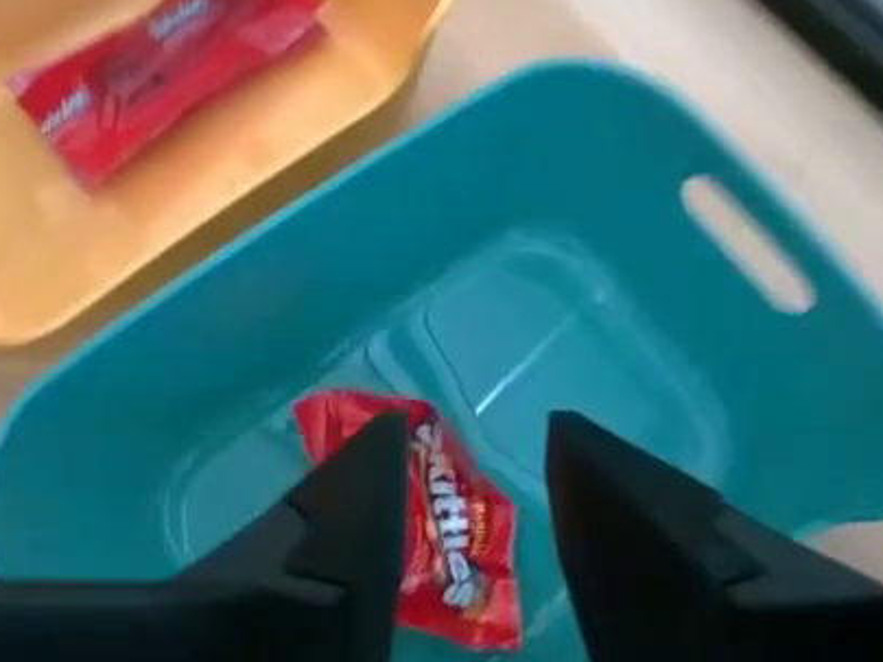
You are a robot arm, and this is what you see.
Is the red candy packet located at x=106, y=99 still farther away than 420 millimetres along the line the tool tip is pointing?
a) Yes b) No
b)
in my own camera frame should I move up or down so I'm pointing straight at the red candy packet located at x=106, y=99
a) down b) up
b)
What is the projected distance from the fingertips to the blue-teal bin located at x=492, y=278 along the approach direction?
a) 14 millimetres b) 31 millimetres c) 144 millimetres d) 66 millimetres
c)
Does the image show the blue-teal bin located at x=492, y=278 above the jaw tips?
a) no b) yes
b)
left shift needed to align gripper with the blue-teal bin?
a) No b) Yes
a)
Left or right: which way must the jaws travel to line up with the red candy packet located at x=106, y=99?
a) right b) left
b)
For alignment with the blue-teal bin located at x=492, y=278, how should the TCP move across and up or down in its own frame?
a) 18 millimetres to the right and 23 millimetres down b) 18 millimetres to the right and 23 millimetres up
a)
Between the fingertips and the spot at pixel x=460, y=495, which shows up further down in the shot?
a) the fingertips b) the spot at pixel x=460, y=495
b)
